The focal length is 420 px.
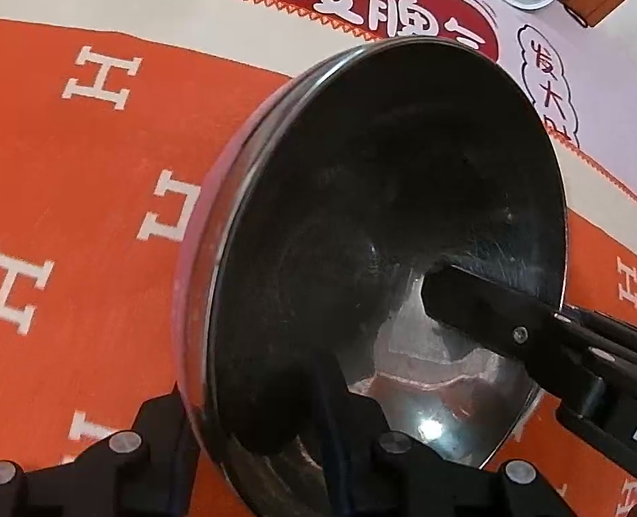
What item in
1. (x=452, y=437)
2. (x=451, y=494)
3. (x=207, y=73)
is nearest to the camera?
(x=451, y=494)

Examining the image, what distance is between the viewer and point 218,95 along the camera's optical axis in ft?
0.841

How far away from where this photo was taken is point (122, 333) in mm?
207

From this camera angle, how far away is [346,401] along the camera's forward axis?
0.308ft

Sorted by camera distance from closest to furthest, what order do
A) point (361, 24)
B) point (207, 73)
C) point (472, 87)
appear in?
point (472, 87) → point (207, 73) → point (361, 24)

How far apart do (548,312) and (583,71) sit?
0.513 metres

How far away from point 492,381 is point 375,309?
0.051 meters

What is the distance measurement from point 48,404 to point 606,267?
0.478 m

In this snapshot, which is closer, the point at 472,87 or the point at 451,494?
the point at 451,494

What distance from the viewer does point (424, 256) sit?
0.148 meters

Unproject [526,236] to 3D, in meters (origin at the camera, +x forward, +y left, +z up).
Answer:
(0.132, -0.072, 0.008)

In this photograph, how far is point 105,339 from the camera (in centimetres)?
20.3

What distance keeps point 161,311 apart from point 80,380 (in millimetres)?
60

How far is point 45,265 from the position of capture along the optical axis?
19.9cm

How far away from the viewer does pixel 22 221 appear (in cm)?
19.9

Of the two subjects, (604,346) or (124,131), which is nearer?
(604,346)

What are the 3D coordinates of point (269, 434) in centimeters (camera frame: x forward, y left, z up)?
(10.8, 1.2, -4.9)

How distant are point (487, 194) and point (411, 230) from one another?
0.100 feet

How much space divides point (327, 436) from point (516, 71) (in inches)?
16.73

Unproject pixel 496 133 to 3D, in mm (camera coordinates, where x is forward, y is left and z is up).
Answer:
(120, -58, 39)

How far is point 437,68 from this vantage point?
10.4 cm

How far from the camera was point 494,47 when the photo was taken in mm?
372

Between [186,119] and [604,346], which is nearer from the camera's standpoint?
[604,346]
